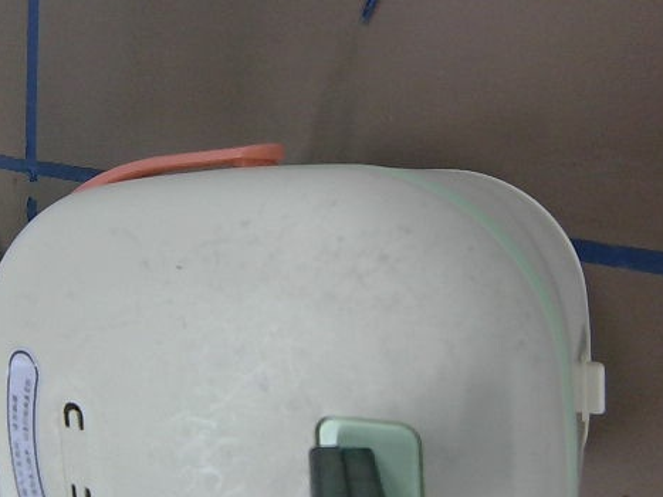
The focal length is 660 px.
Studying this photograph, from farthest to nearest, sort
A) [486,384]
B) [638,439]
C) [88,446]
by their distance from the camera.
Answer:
[638,439] → [88,446] → [486,384]

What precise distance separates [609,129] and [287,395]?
8.17 inches

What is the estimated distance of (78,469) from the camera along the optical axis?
0.19m

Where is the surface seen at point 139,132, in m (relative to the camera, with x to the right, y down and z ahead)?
(-0.119, -0.072, 0.405)

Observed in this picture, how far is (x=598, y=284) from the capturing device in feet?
1.00

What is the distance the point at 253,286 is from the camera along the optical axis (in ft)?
0.53

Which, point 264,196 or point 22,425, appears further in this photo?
point 22,425

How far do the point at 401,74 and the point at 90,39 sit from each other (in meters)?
0.21

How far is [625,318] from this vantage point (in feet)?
0.99

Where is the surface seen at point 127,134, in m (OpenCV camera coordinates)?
(-0.129, -0.072, 0.409)

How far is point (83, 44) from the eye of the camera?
416 mm

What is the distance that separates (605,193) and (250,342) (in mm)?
201

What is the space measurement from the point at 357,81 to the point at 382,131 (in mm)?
29

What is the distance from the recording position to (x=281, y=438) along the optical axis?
162mm

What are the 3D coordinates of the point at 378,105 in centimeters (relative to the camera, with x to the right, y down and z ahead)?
(2.4, -7.3, 33.8)

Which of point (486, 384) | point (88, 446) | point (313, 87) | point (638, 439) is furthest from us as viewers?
point (313, 87)

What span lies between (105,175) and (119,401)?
0.284ft

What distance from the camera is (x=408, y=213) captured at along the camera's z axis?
157 millimetres

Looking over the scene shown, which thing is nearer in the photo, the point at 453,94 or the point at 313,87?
the point at 453,94

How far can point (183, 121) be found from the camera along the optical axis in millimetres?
390

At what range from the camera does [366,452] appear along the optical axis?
0.504ft

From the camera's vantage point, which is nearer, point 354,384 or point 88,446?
point 354,384

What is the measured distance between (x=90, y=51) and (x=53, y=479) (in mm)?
300
